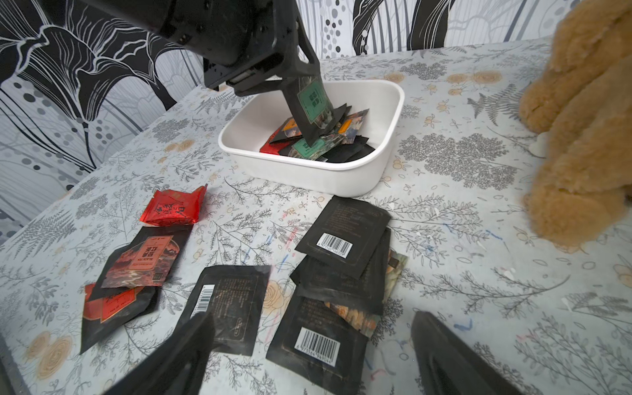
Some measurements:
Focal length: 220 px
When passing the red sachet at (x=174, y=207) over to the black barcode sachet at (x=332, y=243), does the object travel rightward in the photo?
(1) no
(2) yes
2
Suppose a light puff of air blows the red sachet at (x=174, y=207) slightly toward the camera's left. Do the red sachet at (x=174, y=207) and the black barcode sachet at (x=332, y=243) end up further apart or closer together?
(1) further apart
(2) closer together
1
